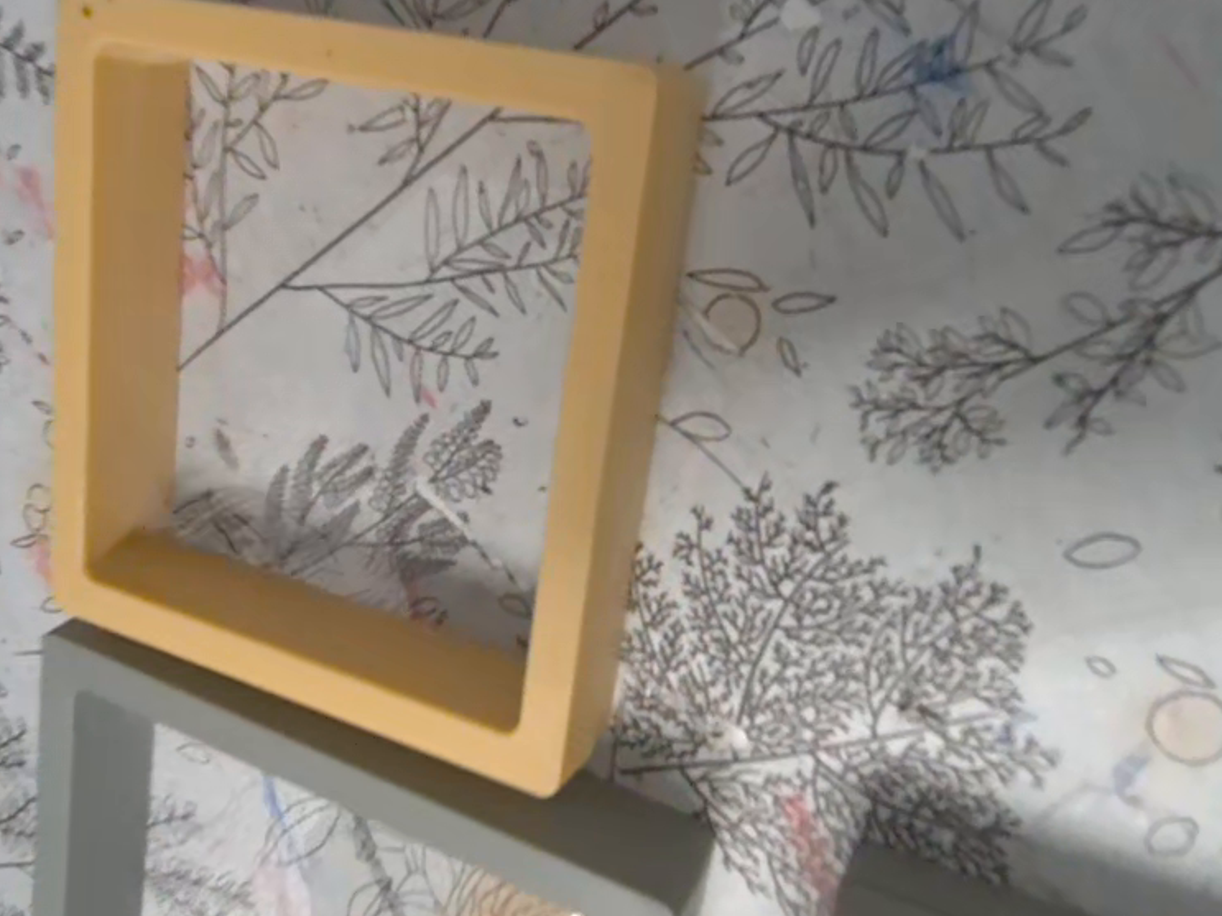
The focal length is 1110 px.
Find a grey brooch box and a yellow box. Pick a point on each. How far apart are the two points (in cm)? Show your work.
Grey brooch box: at (599, 849), depth: about 15.2 cm
Yellow box: at (512, 719), depth: about 15.2 cm
Gap in the image plane: about 2.1 cm
Depth gap = 15.2 - 15.2 = 0.0 cm
Distance = sqrt(gap in the image plane^2 + depth gap^2) = sqrt(2.1^2 + 0.0^2) = 2.1 cm
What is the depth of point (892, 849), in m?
0.15
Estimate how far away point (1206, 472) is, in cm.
12.9
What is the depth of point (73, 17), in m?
0.15
